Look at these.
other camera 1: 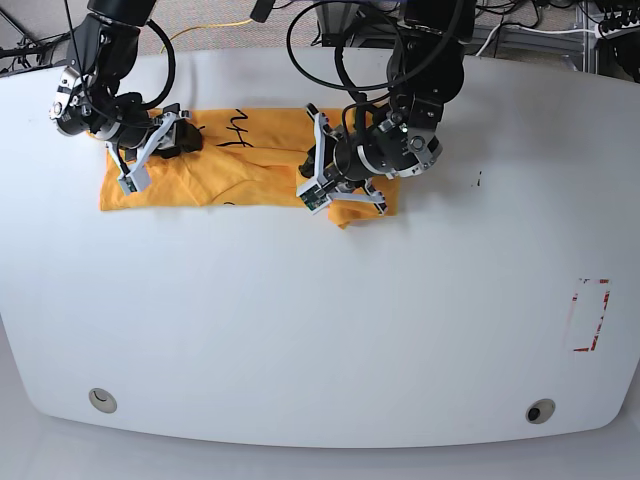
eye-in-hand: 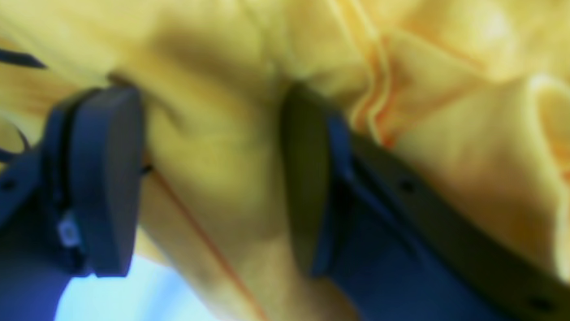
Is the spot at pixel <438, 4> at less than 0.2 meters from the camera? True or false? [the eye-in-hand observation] True
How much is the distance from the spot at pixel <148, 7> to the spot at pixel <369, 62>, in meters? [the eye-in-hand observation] 0.057
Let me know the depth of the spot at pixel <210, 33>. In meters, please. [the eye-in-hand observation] 0.111
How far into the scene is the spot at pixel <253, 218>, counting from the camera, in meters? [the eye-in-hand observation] 0.118
